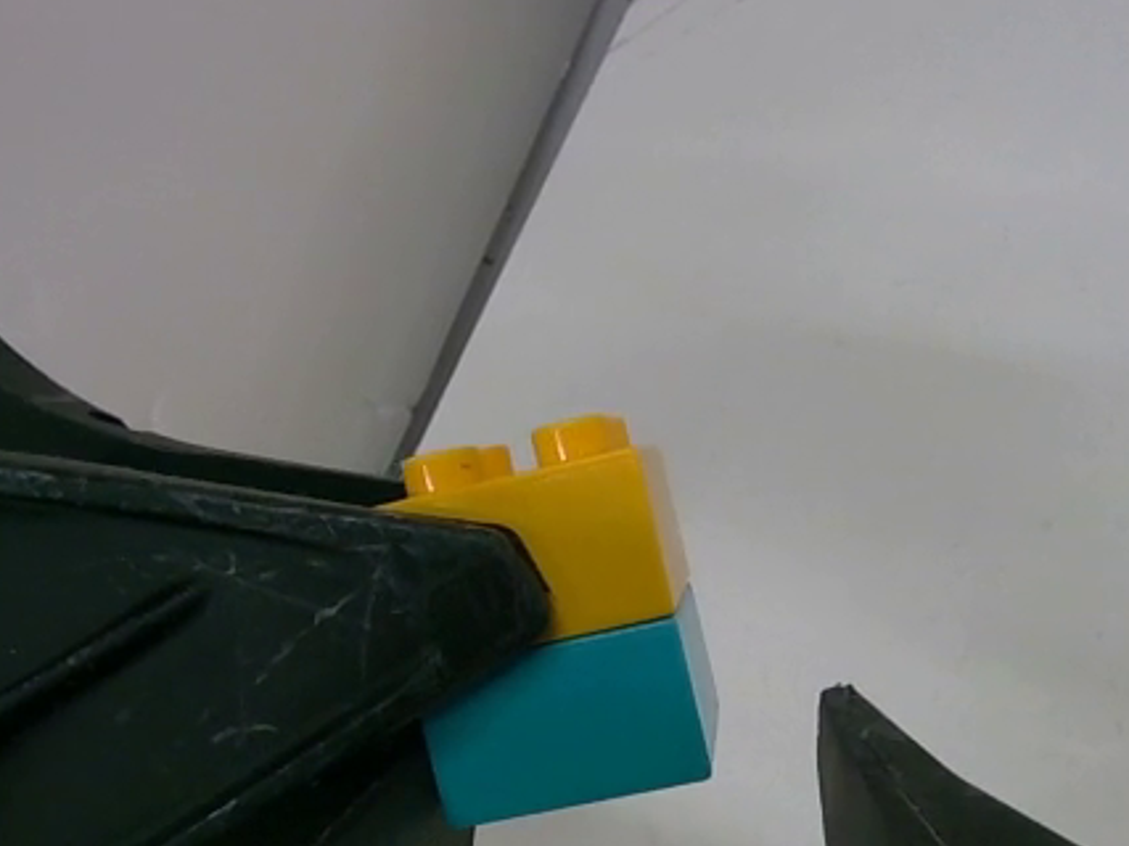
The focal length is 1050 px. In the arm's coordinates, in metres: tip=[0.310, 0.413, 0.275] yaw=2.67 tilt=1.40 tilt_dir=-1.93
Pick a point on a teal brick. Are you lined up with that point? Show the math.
Teal brick: at (606, 715)
Spot straight below the gripper: (648, 713)
Offset right in the picture ≈ 0.014 m (as if seen from straight overhead; perspective puts the point's pixel left of the landing spot)
Offset up in the picture ≈ -0.011 m
Picture right, in the arm's axes = (cos(yaw), sin(yaw)) = (cos(2.67), sin(2.67)) = (-0.891, 0.454)
Picture up, in the arm's axes = (-sin(yaw), cos(yaw)) = (-0.454, -0.891)
Move = offset right × picture right + offset up × picture up = 0.014 × (-0.891, 0.454) + (-0.011) × (-0.454, -0.891) = (-0.007, 0.016) m
Goal = tip + move = (0.310, 0.413) + (-0.007, 0.016) = (0.303, 0.429) m
Length of the move = √((-0.007)² + 0.016²) = 0.017 m
Lined up (within 0.02 m)? 0.017 < 0.02, so yes
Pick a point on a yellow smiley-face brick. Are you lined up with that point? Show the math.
Yellow smiley-face brick: at (593, 519)
Spot straight below the gripper: (648, 713)
Offset right in the picture ≈ 0.020 m (as if seen from straight overhead; perspective puts the point's pixel left of the landing spot)
Offset up in the picture ≈ 0.008 m
Picture right, in the arm's axes = (cos(yaw), sin(yaw)) = (cos(2.67), sin(2.67)) = (-0.891, 0.454)
Picture up, in the arm's axes = (-sin(yaw), cos(yaw)) = (-0.454, -0.891)
Move = offset right × picture right + offset up × picture up = 0.020 × (-0.891, 0.454) + 0.008 × (-0.454, -0.891) = (-0.021, 0.002) m
Goal = tip + move = (0.310, 0.413) + (-0.021, 0.002) = (0.289, 0.415) m
Length of the move = √((-0.021)² + 0.002²) = 0.021 m
Lined up (within 0.02 m)? 0.021 ≥ 0.02, so no
